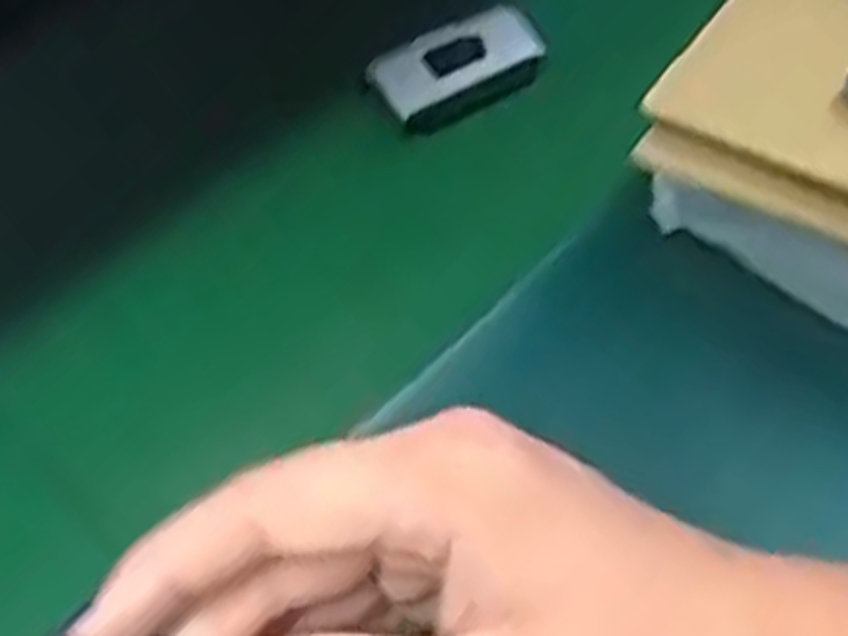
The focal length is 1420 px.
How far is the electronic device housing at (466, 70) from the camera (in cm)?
61.3
